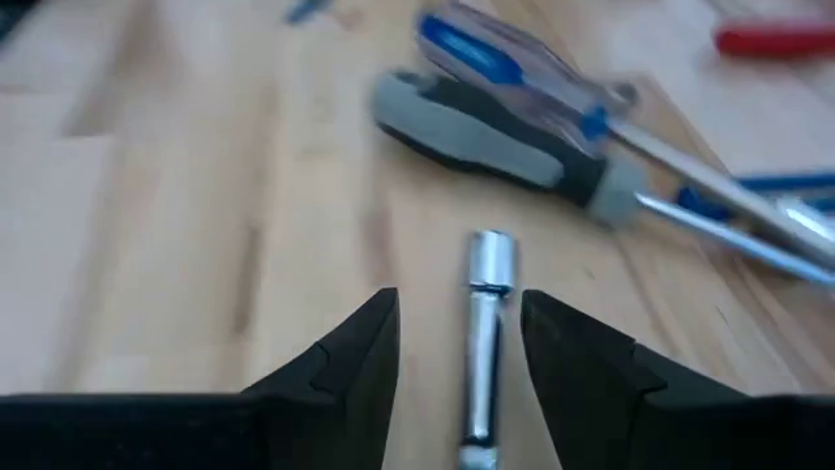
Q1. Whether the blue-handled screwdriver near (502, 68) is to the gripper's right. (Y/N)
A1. Y.

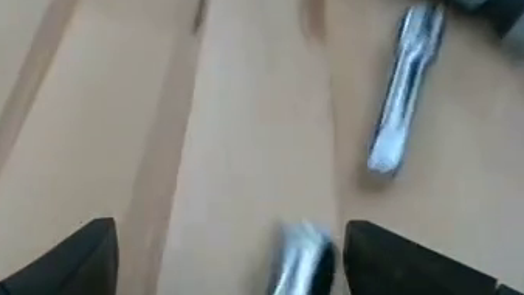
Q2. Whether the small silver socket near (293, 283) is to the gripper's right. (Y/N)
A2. Y.

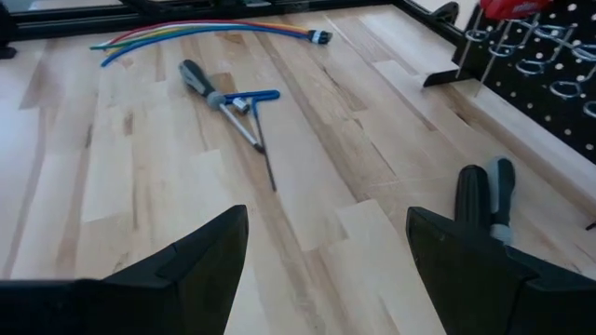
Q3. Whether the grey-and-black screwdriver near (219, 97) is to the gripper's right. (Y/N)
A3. N.

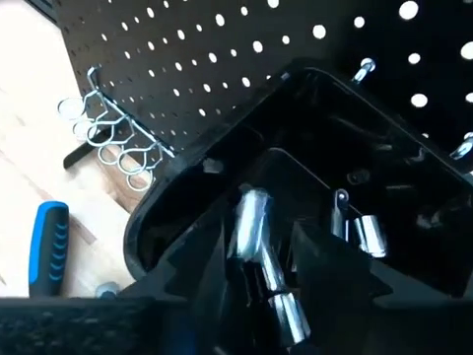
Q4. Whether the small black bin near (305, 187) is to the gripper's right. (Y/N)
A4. Y.

